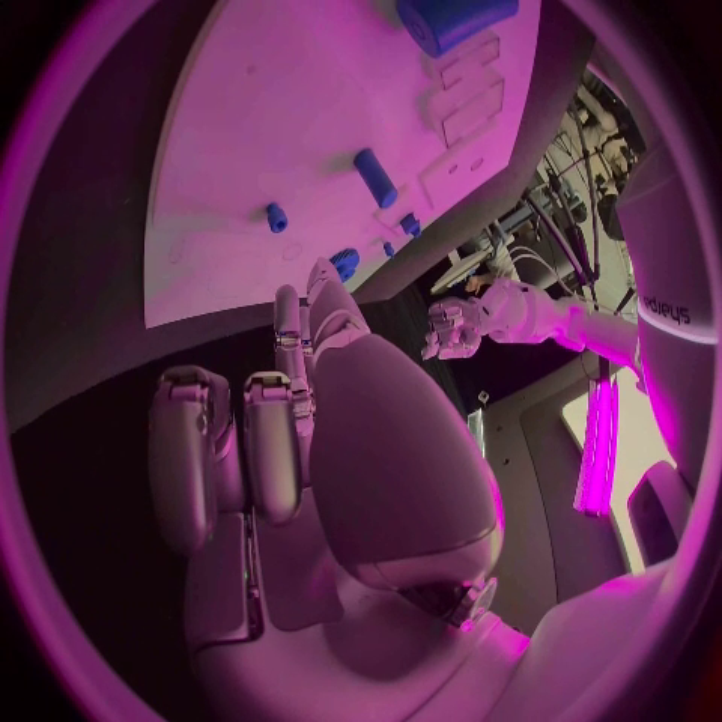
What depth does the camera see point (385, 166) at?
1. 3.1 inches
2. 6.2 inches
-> 2.
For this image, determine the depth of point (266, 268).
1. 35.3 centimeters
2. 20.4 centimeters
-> 2.
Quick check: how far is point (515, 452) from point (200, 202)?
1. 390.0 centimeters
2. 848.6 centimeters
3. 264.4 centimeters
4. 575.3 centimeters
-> 3.
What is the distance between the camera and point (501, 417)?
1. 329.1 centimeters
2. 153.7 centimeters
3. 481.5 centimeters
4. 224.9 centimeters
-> 4.
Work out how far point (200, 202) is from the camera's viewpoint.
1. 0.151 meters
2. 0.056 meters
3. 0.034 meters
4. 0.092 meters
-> 4.
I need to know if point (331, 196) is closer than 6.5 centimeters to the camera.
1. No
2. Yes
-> 1.
